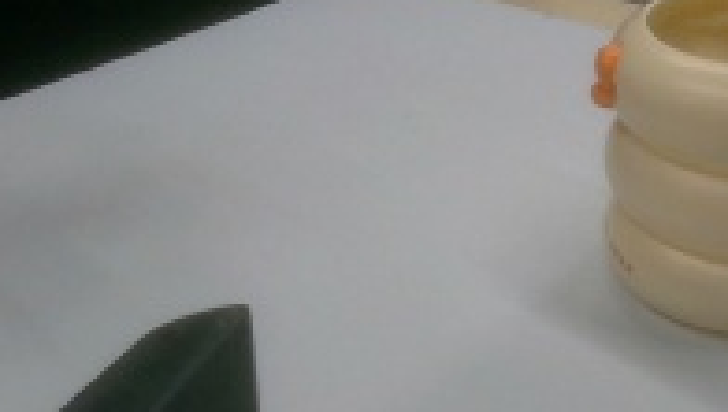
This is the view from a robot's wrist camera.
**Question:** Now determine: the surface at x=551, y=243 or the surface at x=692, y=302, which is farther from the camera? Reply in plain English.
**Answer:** Between the surface at x=551, y=243 and the surface at x=692, y=302, the more distant from the lens is the surface at x=551, y=243.

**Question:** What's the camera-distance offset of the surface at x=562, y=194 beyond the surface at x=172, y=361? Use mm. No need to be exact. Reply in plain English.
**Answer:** Along the depth axis, the surface at x=562, y=194 lies beyond the surface at x=172, y=361 by 284mm.

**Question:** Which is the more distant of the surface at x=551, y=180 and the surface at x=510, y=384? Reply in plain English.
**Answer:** In terms of distance to the camera, between the surface at x=551, y=180 and the surface at x=510, y=384 the larger belongs to the surface at x=551, y=180.

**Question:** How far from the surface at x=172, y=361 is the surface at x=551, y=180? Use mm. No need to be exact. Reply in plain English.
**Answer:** The distance from the surface at x=551, y=180 to the surface at x=172, y=361 is 317mm.

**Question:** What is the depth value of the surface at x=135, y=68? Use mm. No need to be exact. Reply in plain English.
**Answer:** The surface at x=135, y=68 has a depth from the camera of 579mm.

